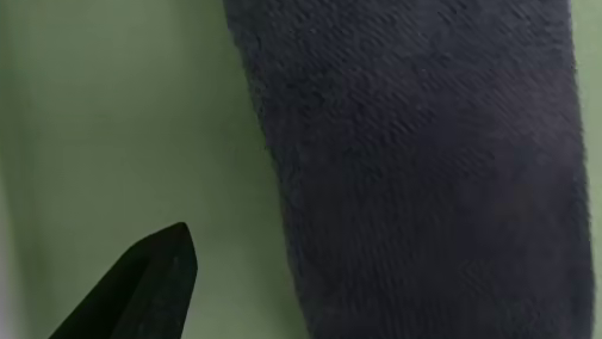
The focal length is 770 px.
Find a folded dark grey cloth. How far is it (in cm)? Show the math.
Position in the image: (407, 140)
Edges: (273, 163), (581, 129)
Span in pixels = √((581 - 273)² + (163 - 129)²) = 310 px
Actual span ≈ 5.3 cm
Distance = focal length · actual span / span in pixels = 770 · 5.3 / 310 = 13.2 cm
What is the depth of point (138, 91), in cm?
15.5
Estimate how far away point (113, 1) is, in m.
0.151
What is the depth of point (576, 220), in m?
0.134
